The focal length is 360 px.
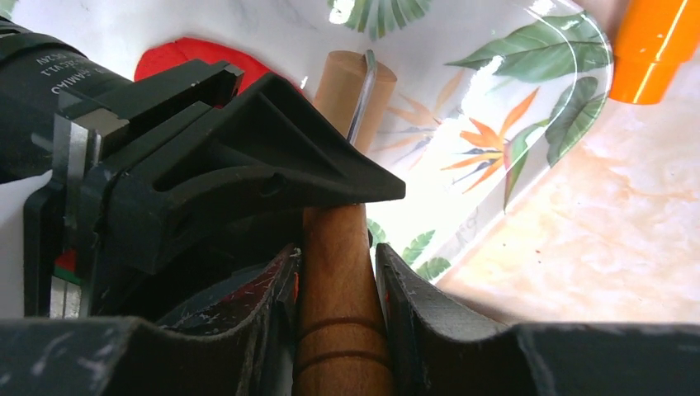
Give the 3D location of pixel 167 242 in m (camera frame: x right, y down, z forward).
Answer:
(-0.040, 0.009, 0.077)

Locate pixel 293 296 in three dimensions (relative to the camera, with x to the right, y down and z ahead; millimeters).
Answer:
(-17, 29, 108)

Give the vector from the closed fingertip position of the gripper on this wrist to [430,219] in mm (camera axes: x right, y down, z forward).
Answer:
(64, -6, 120)

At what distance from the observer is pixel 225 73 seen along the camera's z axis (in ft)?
0.444

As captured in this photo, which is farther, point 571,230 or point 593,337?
point 571,230

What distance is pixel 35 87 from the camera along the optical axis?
9.8 cm

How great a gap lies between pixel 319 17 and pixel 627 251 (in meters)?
0.253

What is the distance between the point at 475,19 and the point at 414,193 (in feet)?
0.386

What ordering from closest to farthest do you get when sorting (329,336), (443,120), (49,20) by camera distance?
(329,336) < (443,120) < (49,20)

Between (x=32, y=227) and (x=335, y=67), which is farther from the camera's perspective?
(x=335, y=67)

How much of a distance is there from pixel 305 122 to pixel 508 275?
210 mm

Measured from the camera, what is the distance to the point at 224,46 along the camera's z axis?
24.1 centimetres

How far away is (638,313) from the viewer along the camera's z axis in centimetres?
26.1

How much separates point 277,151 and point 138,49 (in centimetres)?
20.5

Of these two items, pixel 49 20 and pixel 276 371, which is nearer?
pixel 276 371

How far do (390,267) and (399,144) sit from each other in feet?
0.485

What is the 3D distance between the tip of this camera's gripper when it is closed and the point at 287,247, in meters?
0.026

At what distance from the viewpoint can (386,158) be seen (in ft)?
0.829

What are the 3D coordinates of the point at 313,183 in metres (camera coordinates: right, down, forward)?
(-0.012, -0.006, 0.121)

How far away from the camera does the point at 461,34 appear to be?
0.199m

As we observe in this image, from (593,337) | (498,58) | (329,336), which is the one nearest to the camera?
(593,337)

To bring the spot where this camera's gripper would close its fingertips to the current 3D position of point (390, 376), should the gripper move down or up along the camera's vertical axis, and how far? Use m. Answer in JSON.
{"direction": "down", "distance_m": 0.026}

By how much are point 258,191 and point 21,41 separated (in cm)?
8.7

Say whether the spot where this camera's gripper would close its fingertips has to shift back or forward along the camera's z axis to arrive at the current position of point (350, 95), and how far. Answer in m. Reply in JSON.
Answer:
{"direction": "forward", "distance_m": 0.020}

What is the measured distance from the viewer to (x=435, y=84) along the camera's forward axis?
0.712 feet

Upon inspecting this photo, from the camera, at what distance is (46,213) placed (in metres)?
0.073

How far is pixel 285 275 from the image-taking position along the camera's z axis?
104 mm
